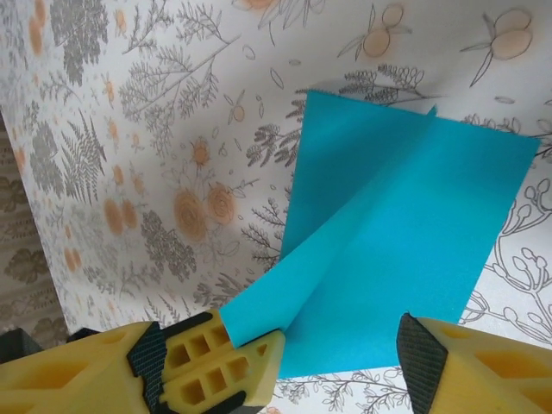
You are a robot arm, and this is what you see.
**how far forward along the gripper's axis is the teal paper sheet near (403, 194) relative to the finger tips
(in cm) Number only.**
6.0

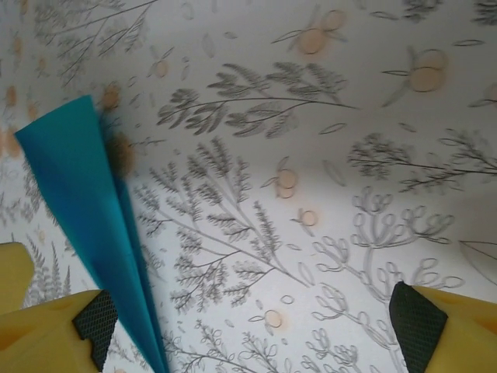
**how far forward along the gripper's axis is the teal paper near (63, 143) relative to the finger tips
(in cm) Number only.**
12.4

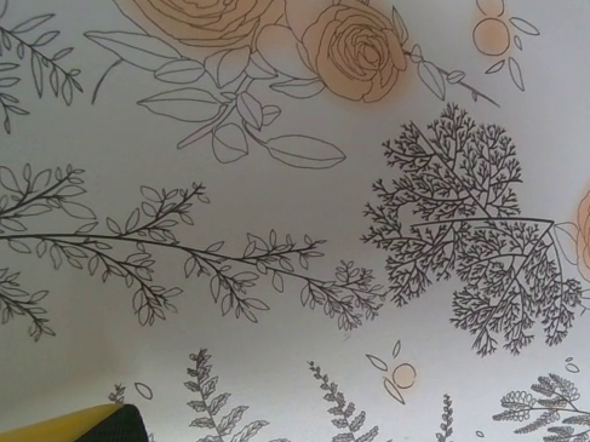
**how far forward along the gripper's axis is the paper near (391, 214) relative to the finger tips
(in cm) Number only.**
5.3

